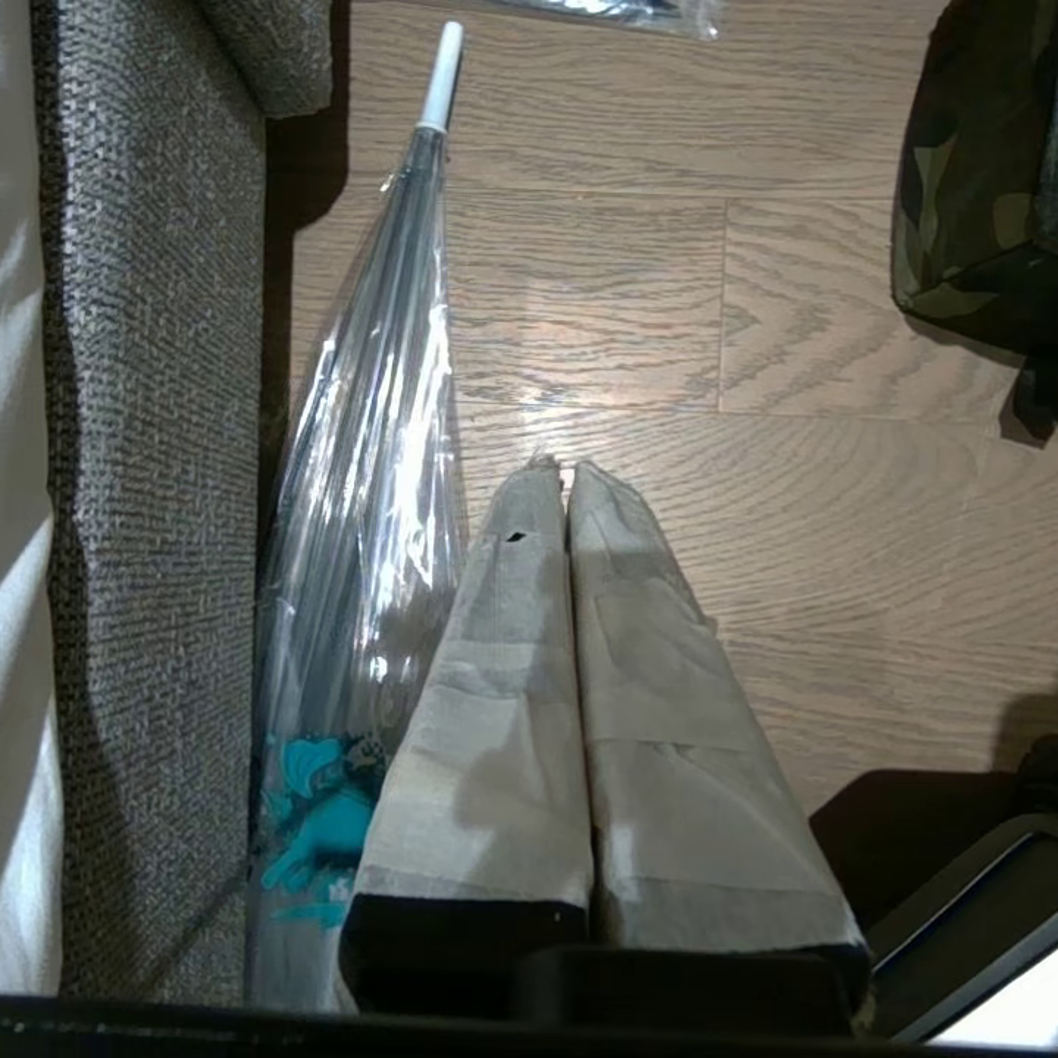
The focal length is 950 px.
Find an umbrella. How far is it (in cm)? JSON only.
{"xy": [369, 534], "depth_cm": 53.6}
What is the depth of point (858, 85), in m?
0.582
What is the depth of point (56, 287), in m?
0.272
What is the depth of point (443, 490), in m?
0.564
